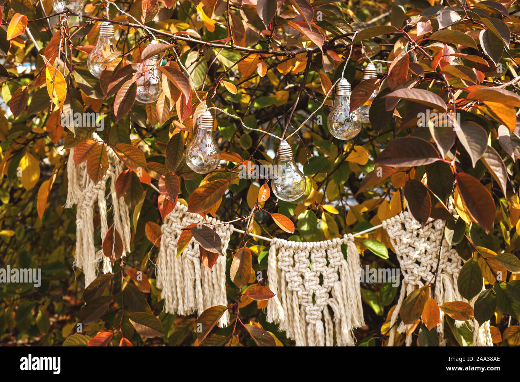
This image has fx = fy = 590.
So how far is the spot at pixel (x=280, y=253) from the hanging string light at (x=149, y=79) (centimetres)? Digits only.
39.0
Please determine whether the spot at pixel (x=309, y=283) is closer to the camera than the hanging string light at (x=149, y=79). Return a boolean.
false
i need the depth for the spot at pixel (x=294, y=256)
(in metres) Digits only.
1.076
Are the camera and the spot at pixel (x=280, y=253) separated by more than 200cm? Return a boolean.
false
